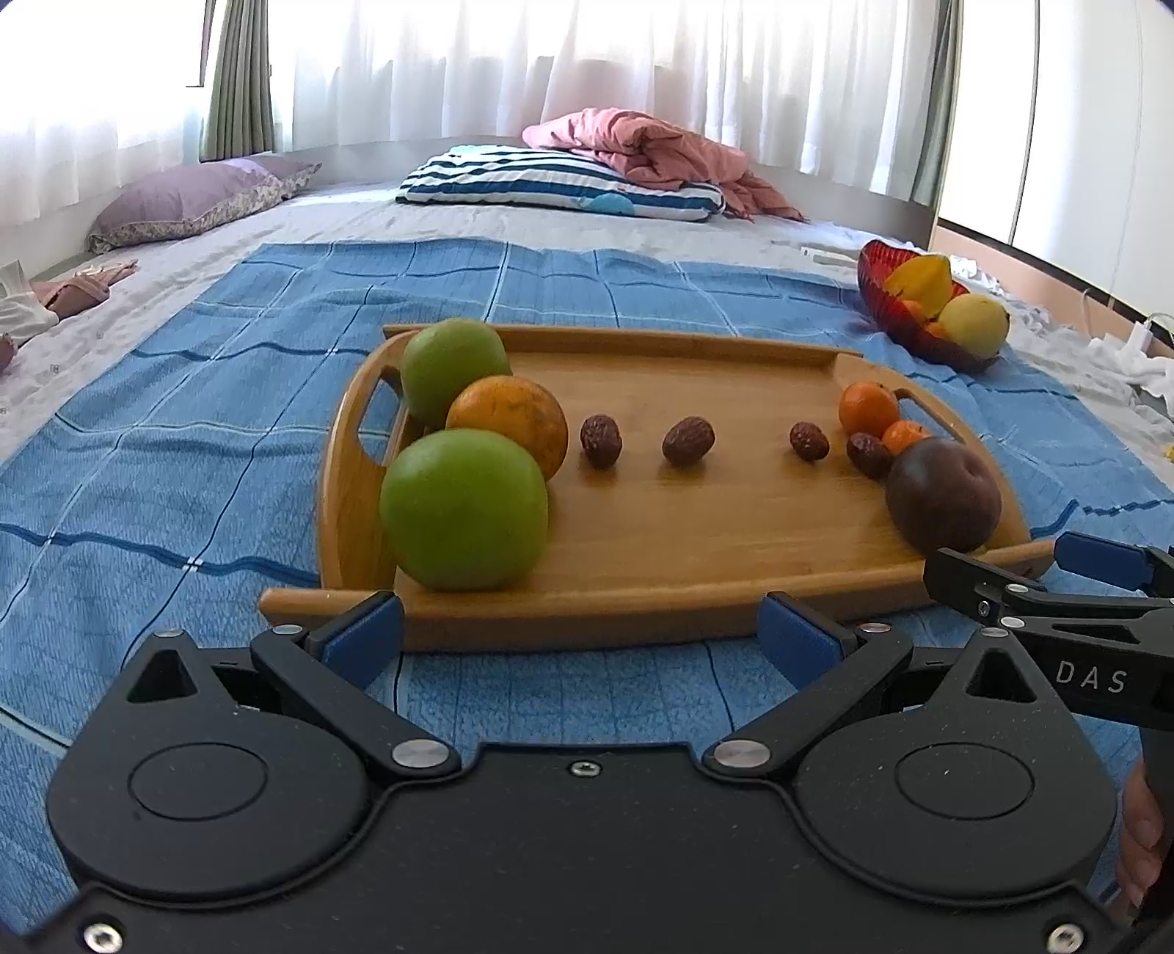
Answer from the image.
> Assuming they are the same real size, which would fill less of this camera's frame, the orange at column 870, row 405 or the green apple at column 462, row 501?
the orange
> If the only one of the green apple and the orange at column 870, row 405 left unmoved is the one nearest the lens, is the orange at column 870, row 405 left unmoved?
no
> Suppose a detector swapped the horizontal pixel positions of the green apple and the orange at column 870, row 405, with x growing rightward. Would the x-value it gives the orange at column 870, row 405 be too small or too large?
too small
> With pixel x increasing to the right, is the image centre's x minus the orange at column 870, row 405's x-coordinate positive or negative?
negative
